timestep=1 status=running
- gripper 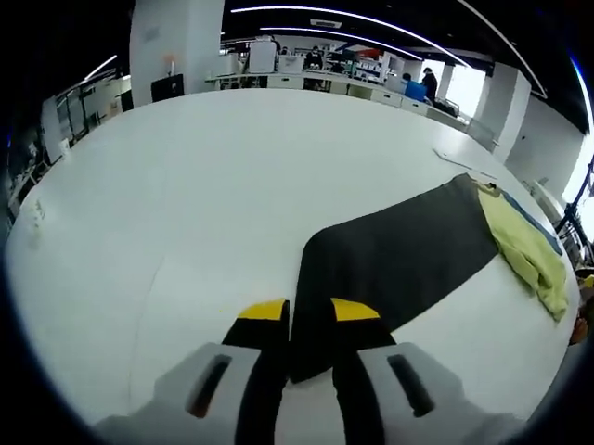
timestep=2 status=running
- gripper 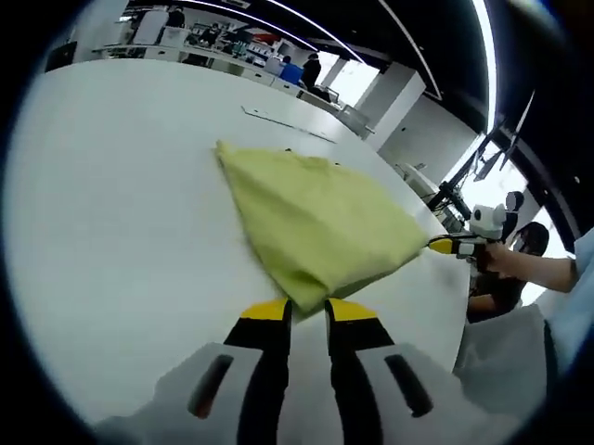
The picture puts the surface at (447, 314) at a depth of 23.1 centimeters.
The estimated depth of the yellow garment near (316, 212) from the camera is 20.8 centimeters.
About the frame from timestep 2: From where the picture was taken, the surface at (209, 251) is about 12.5 centimeters away.
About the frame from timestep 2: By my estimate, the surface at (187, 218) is 13.2 centimeters from the camera.
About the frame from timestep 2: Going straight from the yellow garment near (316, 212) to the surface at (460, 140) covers 521.9 centimeters.
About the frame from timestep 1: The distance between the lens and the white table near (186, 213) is 17.1 centimeters.
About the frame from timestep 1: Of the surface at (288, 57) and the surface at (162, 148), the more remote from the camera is the surface at (288, 57).
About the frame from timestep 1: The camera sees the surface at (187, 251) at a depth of 14.1 centimeters.
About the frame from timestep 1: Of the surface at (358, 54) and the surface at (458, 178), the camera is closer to the surface at (458, 178).
